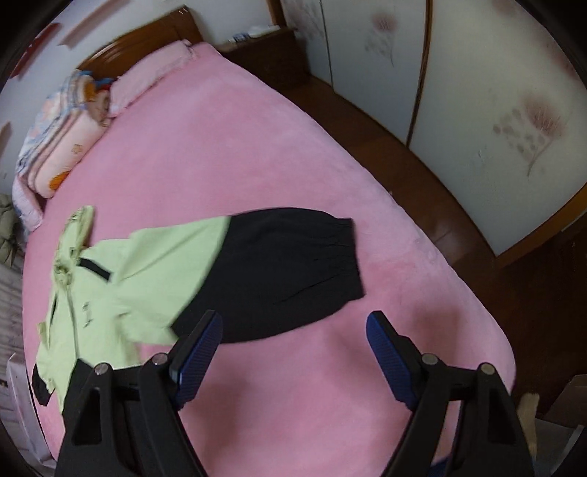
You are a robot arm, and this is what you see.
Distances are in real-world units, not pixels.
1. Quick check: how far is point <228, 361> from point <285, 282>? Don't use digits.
Thirteen centimetres.
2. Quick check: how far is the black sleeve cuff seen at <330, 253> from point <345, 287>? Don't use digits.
Five centimetres.
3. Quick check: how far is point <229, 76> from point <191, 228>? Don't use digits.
Sixty-three centimetres.
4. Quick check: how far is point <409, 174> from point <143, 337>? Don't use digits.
One hundred fourteen centimetres.
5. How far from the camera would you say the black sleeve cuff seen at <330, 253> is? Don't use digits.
Twenty-seven centimetres.
